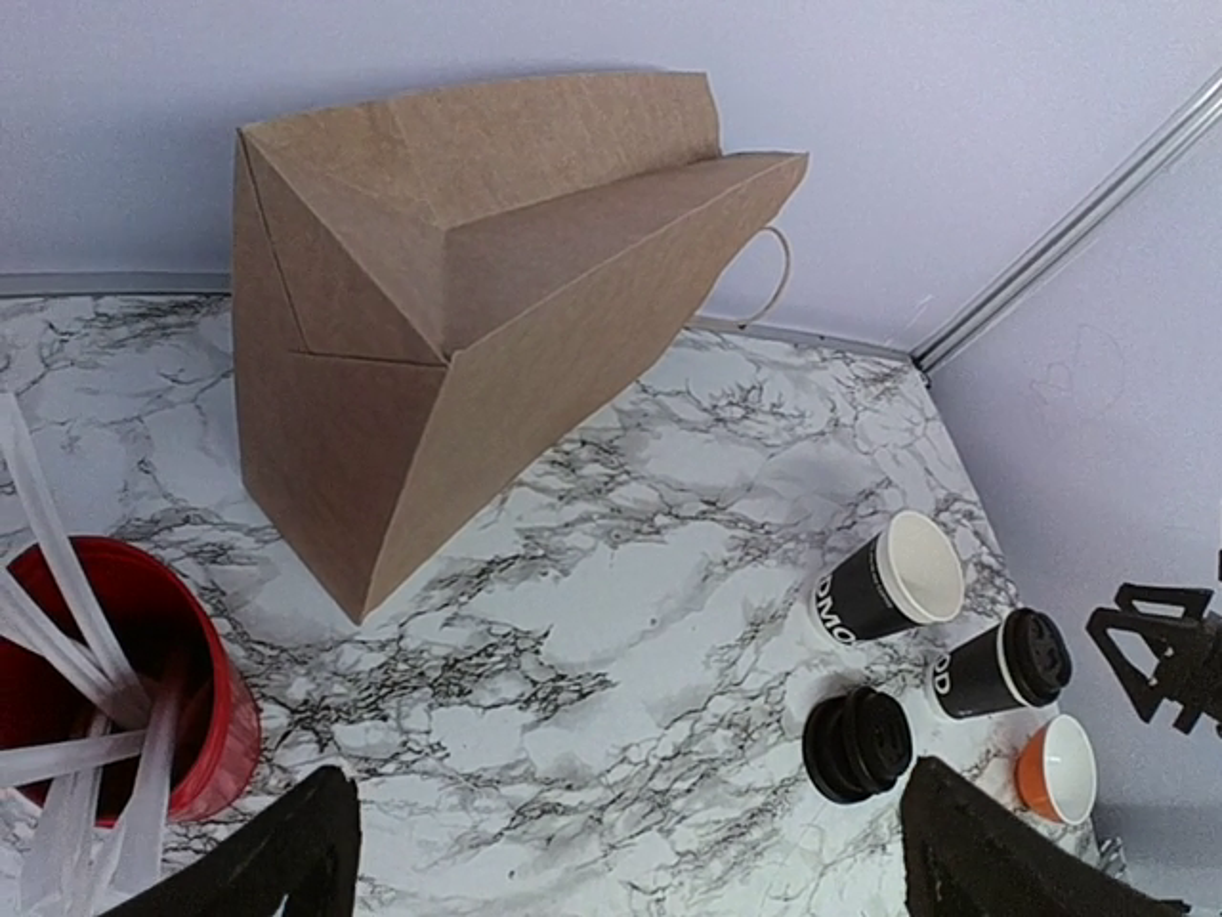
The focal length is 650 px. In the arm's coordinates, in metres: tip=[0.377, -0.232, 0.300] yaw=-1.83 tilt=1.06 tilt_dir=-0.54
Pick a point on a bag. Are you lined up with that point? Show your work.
Bag: pixel (468, 258)
Spot straight below the gripper: (403, 817)
Error right in the picture ≈ -0.035 m (measured parallel to the ground, though from here the point appears right of the landing spot)
Error up in the picture ≈ 0.162 m
Picture right, in the arm's axes = (cos(yaw), sin(yaw)) = (cos(-1.83), sin(-1.83)) = (-0.256, -0.967)
Picture up, in the arm's axes = (-sin(yaw), cos(yaw)) = (0.967, -0.256)
Move = error right × picture right + error up × picture up = -0.035 × (-0.256, -0.967) + 0.162 × (0.967, -0.256) = (0.166, -0.008) m
New position = tip + move = (0.377, -0.232) + (0.166, -0.008) = (0.543, -0.240) m
Length of the move = √(0.166² + (-0.008)²) = 0.166 m
Lined up (within 0.02 m)? 0.166 ≥ 0.02, so no
